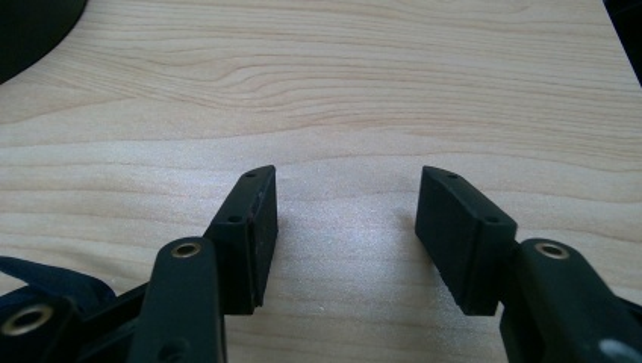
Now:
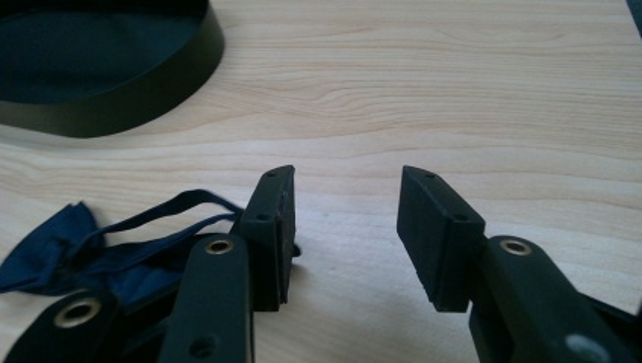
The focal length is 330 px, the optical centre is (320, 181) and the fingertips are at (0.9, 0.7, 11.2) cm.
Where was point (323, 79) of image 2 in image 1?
[228, 51]
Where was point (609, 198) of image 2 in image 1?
[595, 227]
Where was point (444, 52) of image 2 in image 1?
[389, 20]
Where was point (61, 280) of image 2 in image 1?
out of view
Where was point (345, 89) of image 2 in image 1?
[259, 67]
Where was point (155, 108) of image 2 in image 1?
out of view
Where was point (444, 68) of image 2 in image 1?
[389, 43]
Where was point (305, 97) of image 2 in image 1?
[201, 77]
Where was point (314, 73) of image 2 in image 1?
[216, 41]
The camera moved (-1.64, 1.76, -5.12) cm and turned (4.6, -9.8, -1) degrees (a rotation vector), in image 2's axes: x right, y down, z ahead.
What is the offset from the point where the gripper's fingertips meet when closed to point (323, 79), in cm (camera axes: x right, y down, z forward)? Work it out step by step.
Same point in image 1: (228, 51)
Lens distortion: small
With the camera's turn undone = (228, 51) rotated by (-4.6, 9.8, 1) degrees = (290, 83)
Shift in x = 290 − 323 = -33 px
Pixels from centre = 290 − 320 = -30 px
Depth = (focal length × move right − pixels from centre × move ahead) / shift = (330 × (-1.64) − (-30) × (-5.12)) / (-33) = (-541.2 − 153.6) / (-33) = -694.8 / (-33) = 21.1 cm
Right of the camera = (x − centre x) × depth / focal length = (323 − 320) × 21.1 / 330 = 0.2 cm
Down from the camera = (y − centre y) × depth / focal length = (79 − 181) × 21.1 / 330 = -6.5 cm
From the fingertips = (right, down, depth) − fingertips = (0.2, -6.5, 21.1) − (0.9, 0.7, 11.2) = (-0.7, -7.2, 9.9) cm
Would the fingertips close on that exact spot? no
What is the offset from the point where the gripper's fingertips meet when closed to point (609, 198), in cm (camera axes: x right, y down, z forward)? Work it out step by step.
Same point in image 1: (595, 227)
Lens distortion: small
With the camera's turn undone = (595, 227) rotated by (-4.6, 9.8, 1) degrees = (713, 272)
Shift in x = 713 − 609 = 104 px
Pixels from centre = 713 − 320 = 393 px
Depth = (focal length × move right − pixels from centre × move ahead) / shift = (330 × (-1.64) − 393 × (-5.12)) / 104 = (-541.2 − (-2012.16)) / 104 = 1470.96 / 104 = 14.1 cm
Right of the camera ≈ 12.5 cm
Down from the camera ≈ 0.8 cm
From the fingertips = (right, down, depth) − fingertips = (12.5, 0.8, 14.1) − (0.9, 0.7, 11.2) = (11.6, 0.1, 2.9) cm
Would the fingertips close on that exact spot? no
